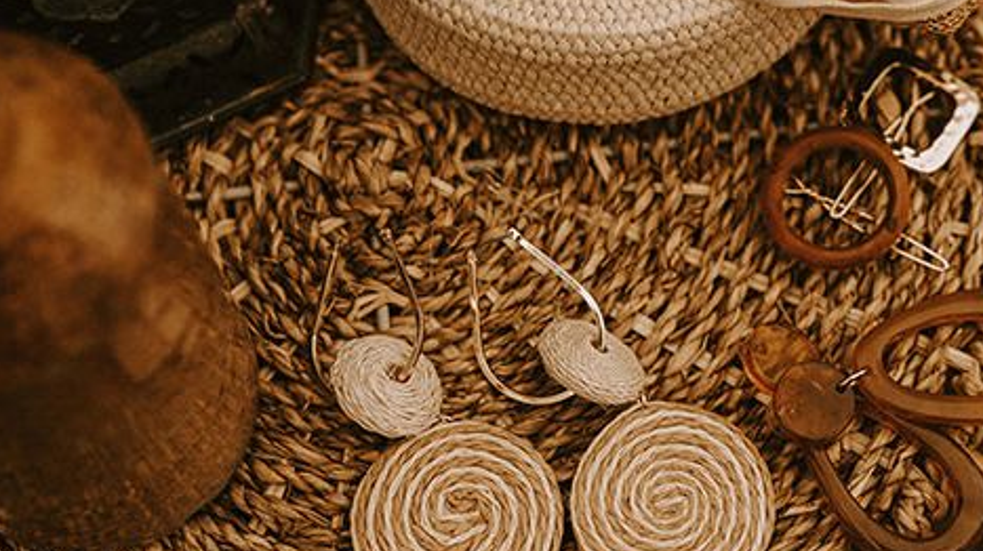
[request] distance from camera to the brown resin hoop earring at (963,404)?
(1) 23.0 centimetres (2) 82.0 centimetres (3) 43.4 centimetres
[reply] 3
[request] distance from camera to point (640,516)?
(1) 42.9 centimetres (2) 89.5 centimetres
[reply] 1
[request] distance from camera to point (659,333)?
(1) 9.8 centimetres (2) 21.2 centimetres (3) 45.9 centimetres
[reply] 3
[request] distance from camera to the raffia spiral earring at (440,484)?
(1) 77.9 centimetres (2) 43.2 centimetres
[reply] 2
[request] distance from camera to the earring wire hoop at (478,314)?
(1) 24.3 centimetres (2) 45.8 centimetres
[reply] 2
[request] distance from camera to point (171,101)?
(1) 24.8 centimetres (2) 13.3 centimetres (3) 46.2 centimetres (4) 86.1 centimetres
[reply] 3
